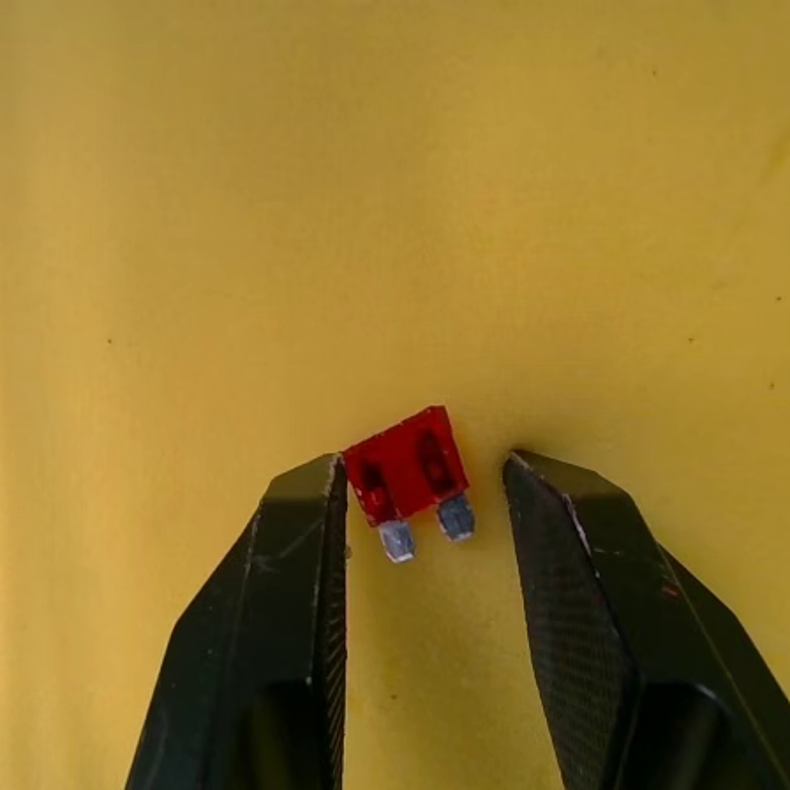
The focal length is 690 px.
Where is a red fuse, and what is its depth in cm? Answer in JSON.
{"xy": [406, 471], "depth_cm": 10.0}
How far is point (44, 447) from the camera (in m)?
0.132
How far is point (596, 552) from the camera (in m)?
0.069
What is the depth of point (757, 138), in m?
0.085
